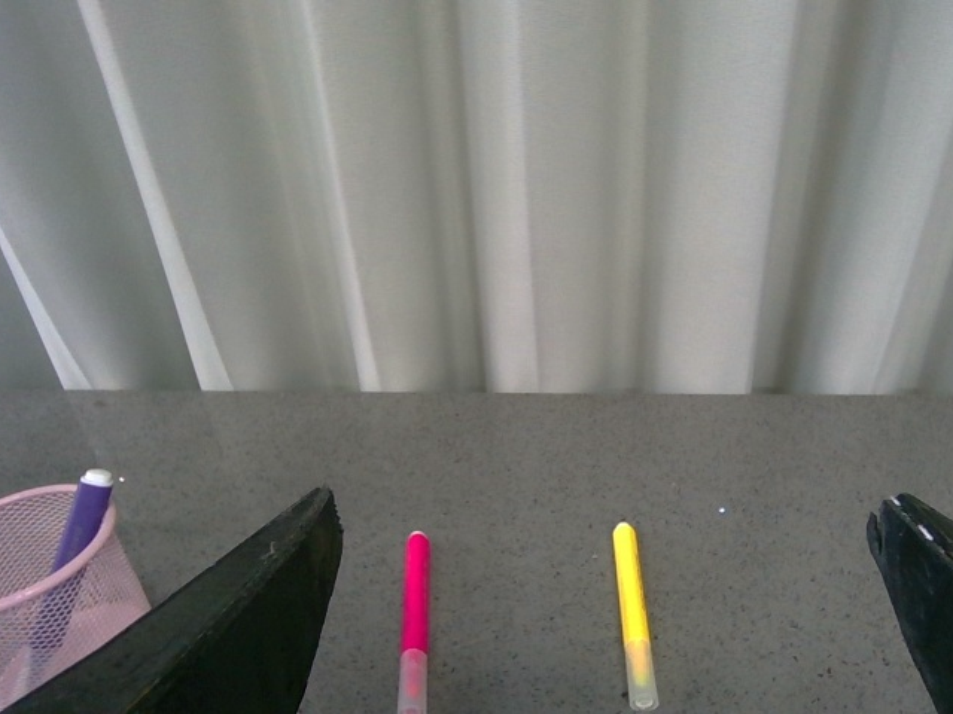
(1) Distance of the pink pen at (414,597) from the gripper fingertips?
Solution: Roughly 30.2 centimetres.
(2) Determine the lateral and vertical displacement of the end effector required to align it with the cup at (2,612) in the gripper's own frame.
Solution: Go 24.6 centimetres to the left and 14.3 centimetres down.
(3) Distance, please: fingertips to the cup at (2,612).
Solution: Distance is 29.6 centimetres.
